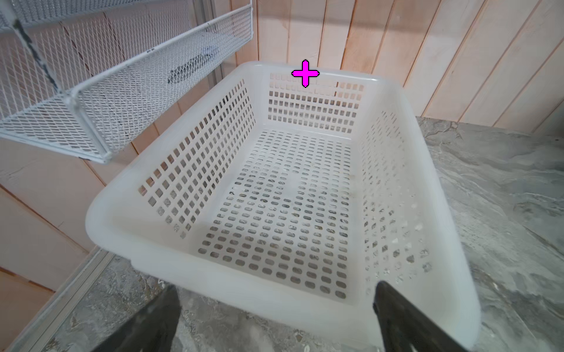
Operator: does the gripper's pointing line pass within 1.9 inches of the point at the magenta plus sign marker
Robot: No.
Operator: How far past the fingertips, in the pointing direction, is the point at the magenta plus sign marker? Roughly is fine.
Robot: 13 inches.
